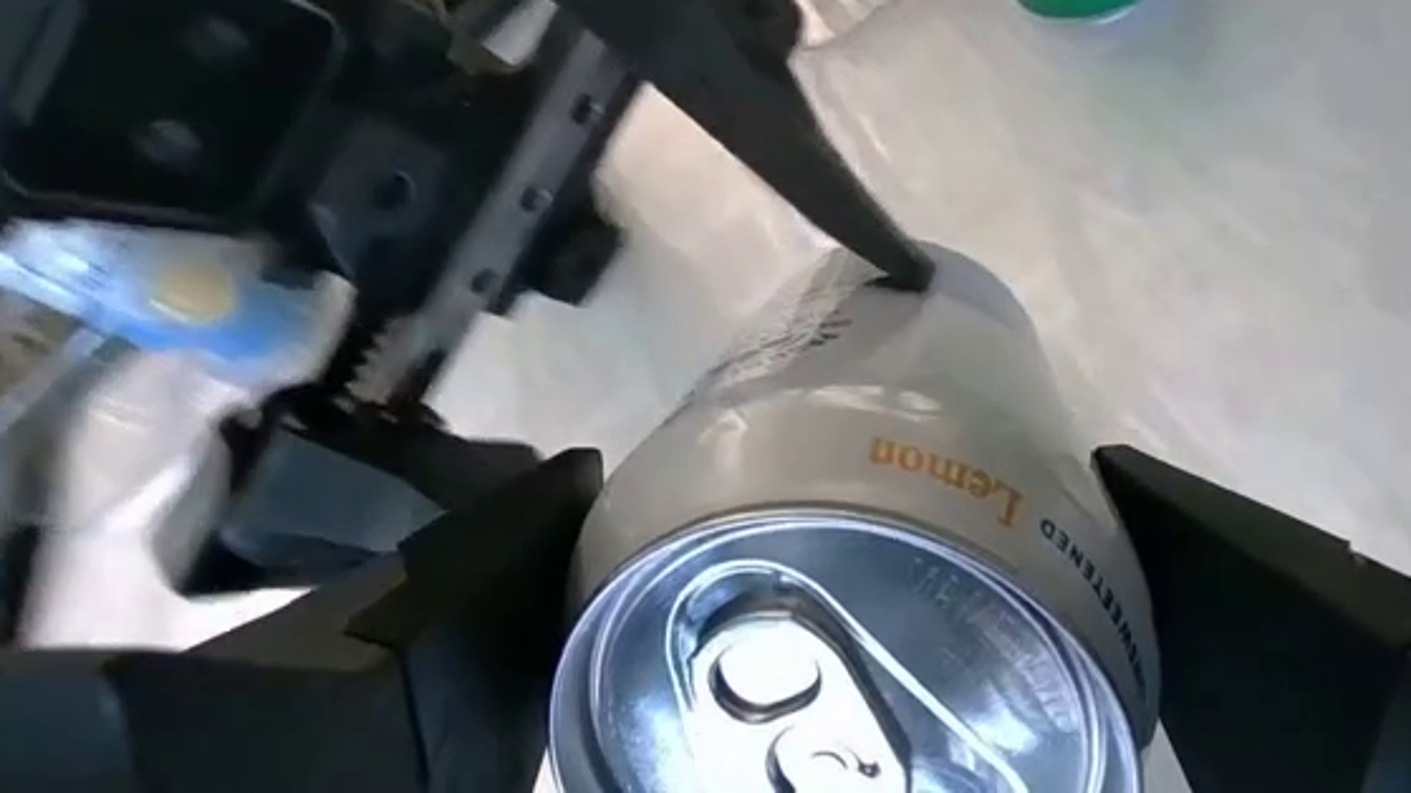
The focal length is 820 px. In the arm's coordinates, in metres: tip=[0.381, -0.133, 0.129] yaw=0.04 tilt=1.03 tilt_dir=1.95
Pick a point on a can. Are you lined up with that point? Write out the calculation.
Can: pixel (861, 627)
Where the gripper would land, going straight down: (856, 488)
Error right in the image ≈ 0.008 m
Error up in the image ≈ -0.024 m
Image right, in the arm's axes = (cos(yaw), sin(yaw)) = (cos(0.04), sin(0.04)) = (0.999, 0.040)
Image up, in the arm's axes = (-sin(yaw), cos(yaw)) = (-0.040, 0.999)
Move = error right × image right + error up × image up = 0.008 × (0.999, 0.040) + (-0.024) × (-0.040, 0.999) = (0.009, -0.024) m
New position = tip + move = (0.381, -0.133) + (0.009, -0.024) = (0.390, -0.157) m
Length of the move = √(0.009² + (-0.024)²) = 0.026 m
Lined up (within 0.02 m)? 0.026 ≥ 0.02, so no
